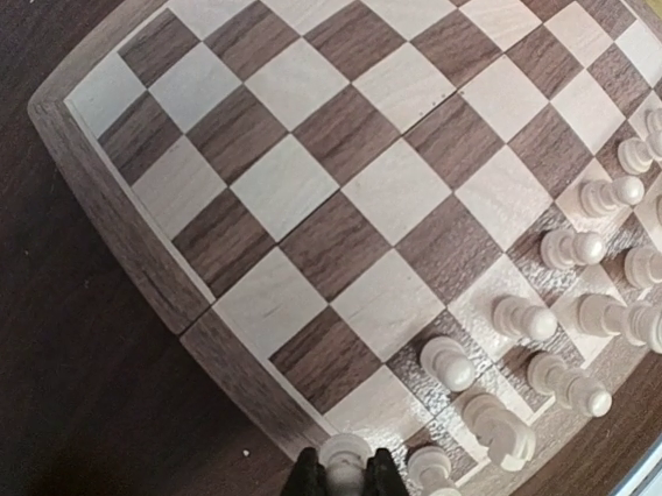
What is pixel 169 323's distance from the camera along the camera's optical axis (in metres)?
0.14

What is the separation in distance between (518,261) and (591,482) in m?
0.14

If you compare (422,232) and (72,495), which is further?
(72,495)

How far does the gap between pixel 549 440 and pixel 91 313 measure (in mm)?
220

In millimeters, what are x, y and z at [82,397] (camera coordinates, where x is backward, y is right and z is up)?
(-169, -132, -77)

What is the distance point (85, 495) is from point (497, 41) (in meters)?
0.31

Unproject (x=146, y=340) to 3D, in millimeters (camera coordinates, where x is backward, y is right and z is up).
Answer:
(-168, -88, -43)

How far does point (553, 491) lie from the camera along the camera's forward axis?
0.15 meters

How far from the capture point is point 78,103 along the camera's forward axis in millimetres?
146

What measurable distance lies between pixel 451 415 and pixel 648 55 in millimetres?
199

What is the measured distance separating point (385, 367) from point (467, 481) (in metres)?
0.06

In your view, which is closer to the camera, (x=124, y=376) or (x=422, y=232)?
(x=422, y=232)

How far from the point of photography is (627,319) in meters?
0.10

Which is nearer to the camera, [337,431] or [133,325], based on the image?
[337,431]

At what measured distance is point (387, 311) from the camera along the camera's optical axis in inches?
5.44

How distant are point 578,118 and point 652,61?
0.229 ft

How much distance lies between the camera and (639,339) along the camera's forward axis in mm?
98

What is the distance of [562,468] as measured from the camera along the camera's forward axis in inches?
6.02

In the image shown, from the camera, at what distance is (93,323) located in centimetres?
17.0

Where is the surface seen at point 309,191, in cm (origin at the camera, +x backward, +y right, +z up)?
(-14.1, -0.8, 2.0)

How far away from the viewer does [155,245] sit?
143 millimetres
